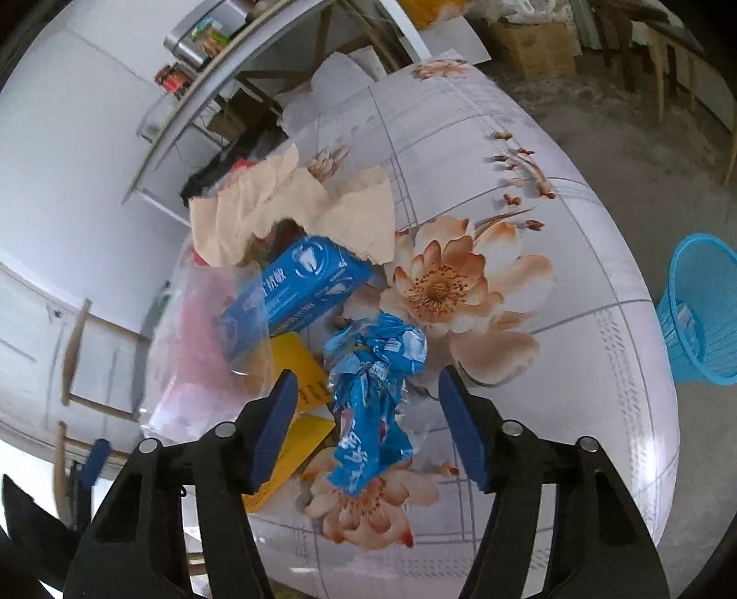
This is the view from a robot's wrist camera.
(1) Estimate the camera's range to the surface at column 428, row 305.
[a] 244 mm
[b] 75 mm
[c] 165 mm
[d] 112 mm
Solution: c
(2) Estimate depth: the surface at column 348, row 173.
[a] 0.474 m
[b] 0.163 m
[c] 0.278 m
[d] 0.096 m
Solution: c
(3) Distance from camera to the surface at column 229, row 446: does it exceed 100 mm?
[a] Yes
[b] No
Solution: b
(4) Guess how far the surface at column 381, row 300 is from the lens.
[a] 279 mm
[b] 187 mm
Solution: b
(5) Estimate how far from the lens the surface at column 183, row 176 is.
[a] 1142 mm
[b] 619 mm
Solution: a
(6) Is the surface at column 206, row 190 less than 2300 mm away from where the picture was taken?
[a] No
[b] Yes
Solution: b
